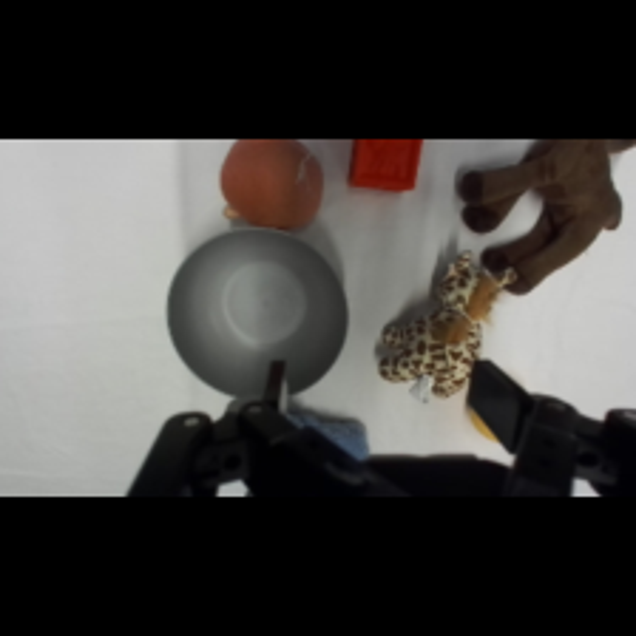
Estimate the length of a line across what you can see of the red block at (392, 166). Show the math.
Actual size ≈ 6.0 cm
Edge pixels: (350, 166), (418, 166)
Size in pixels = 418 - 350 = 68 px
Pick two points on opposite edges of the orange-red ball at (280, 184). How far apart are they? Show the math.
Actual size ≈ 8.5 cm
Edge pixels: (222, 184), (322, 184)
Size in pixels = 322 - 222 = 100 px
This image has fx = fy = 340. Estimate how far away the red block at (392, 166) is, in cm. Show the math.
Distance = focal length × actual size / size in pixels = 340 × 6.0 / 68 = 30.0 cm
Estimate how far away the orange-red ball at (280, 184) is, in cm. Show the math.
Distance = focal length × actual size / size in pixels = 340 × 8.5 / 100 = 28.9 cm
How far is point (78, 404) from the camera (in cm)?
41.6
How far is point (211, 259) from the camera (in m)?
0.341
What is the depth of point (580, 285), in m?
0.382
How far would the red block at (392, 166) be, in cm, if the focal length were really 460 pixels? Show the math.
Distance = focal length × actual size / size in pixels = 460 × 6.0 / 68 = 40.6 cm
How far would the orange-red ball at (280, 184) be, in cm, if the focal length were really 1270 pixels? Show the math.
Distance = focal length × actual size / size in pixels = 1270 × 8.5 / 100 = 108.0 cm
